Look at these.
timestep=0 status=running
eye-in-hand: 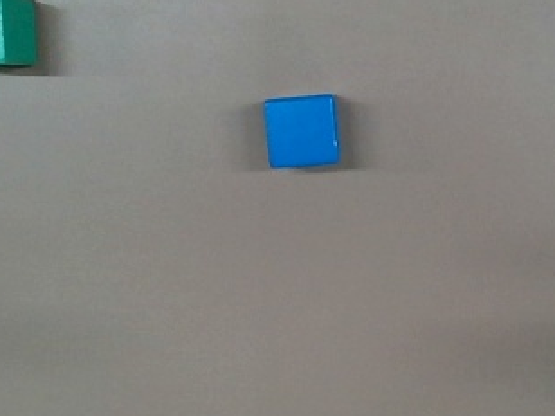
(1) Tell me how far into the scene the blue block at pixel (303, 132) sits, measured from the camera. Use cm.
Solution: 50.6 centimetres
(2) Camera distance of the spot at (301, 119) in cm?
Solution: 50.5 centimetres
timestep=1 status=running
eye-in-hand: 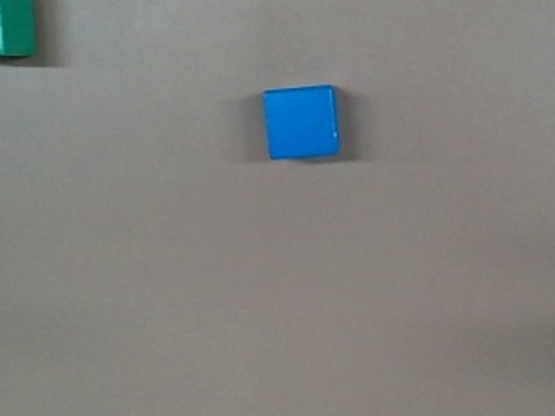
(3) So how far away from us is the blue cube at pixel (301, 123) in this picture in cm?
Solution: 50.5 centimetres
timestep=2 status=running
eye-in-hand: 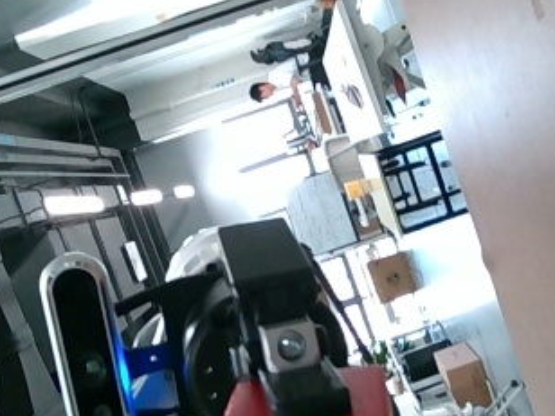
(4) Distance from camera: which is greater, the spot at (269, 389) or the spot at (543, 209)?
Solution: the spot at (543, 209)
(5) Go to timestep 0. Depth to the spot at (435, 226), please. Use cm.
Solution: 55.3 centimetres
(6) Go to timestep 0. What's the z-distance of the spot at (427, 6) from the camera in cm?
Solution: 52.6 centimetres
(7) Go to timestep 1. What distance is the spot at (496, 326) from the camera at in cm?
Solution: 56.2 centimetres
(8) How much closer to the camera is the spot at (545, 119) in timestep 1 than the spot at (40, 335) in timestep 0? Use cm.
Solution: 8.0 centimetres
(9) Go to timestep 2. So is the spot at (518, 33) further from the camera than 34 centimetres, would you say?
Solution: yes
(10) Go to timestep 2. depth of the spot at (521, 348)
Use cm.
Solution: 137.6 centimetres
